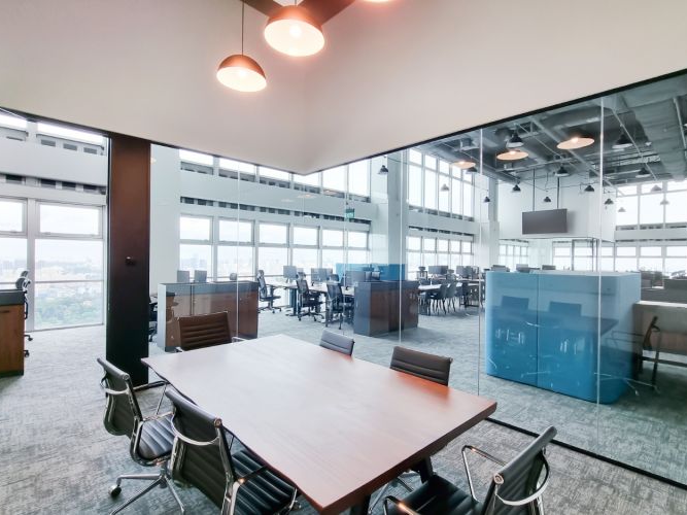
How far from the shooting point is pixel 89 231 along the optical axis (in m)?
7.67

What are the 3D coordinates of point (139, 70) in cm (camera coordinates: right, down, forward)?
(-209, -192, 353)

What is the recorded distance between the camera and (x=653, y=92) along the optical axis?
9.38 ft

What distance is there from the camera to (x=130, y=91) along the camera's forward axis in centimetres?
361

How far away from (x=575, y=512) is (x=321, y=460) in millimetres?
1907

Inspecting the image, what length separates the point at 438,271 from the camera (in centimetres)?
748

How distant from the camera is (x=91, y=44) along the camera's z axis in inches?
127

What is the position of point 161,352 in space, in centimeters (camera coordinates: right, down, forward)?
(-285, 150, 535)

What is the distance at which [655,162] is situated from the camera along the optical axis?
2757 millimetres

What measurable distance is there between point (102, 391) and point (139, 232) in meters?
1.92

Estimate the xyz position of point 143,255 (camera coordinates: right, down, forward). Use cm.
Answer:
(-246, -2, 423)

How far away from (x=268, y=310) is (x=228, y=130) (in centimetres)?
457

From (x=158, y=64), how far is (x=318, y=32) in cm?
242

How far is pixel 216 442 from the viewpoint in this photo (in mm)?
1478

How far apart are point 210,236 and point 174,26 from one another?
12.3ft

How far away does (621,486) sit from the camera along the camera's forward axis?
2356mm

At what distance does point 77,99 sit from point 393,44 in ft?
10.6

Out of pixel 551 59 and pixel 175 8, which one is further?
pixel 175 8

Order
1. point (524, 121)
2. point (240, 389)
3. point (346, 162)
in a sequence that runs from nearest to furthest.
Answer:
point (240, 389) < point (524, 121) < point (346, 162)

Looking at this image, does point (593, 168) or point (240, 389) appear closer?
point (240, 389)

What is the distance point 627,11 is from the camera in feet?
7.42

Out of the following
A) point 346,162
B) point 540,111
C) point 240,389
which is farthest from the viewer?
point 346,162

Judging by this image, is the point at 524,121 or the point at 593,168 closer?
the point at 593,168
